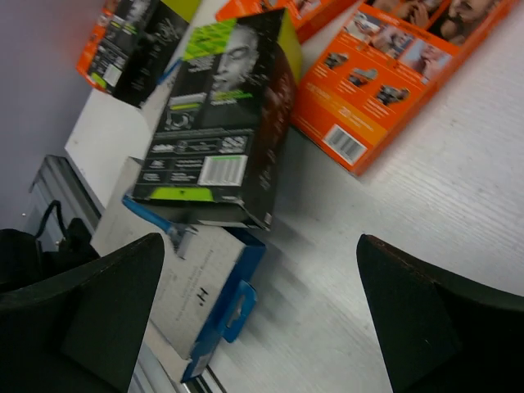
Operator: Were the orange pack at (397, 49) moved across to the gripper's other side, would it appear left of the gripper in the image?
Robot: yes
Operator: If I widen the canvas only on the side opposite where the orange pack at (397, 49) lies relative to the gripper, do I extend the right or left edge?
Robot: left
